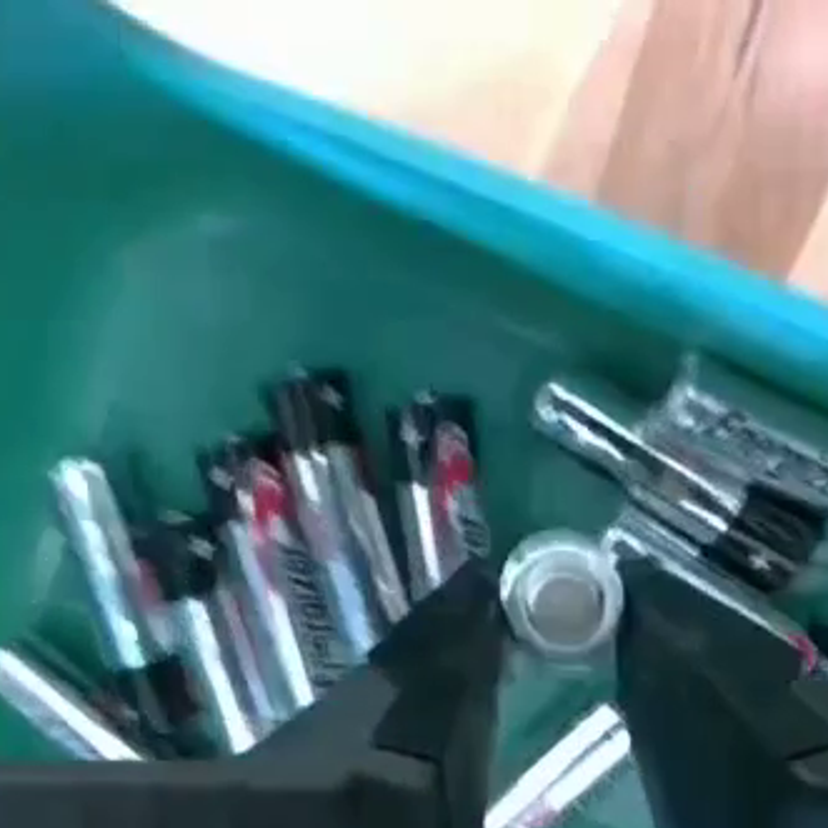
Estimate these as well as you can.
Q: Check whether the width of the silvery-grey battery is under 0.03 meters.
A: Yes.
